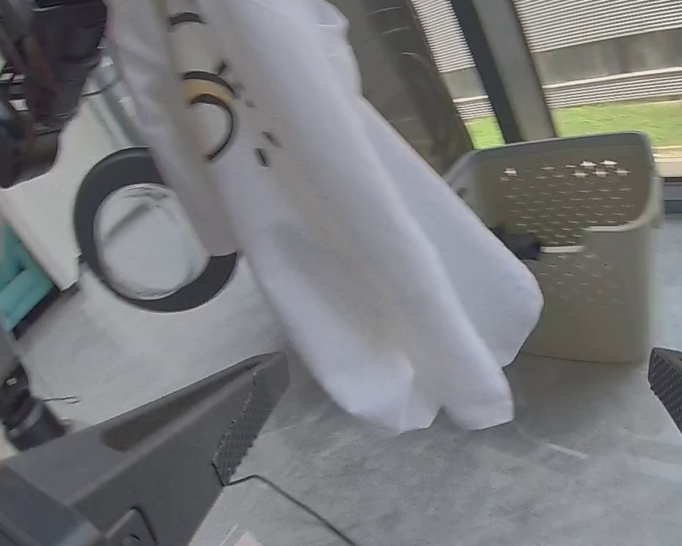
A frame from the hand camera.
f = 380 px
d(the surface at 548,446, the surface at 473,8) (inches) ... 32.9
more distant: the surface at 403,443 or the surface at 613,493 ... surface at 403,443
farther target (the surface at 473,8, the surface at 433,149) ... surface at 433,149
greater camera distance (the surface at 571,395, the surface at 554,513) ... surface at 571,395
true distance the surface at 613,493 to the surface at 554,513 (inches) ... 3.8
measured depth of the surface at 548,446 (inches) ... 23.3
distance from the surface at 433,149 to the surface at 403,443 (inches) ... 24.3
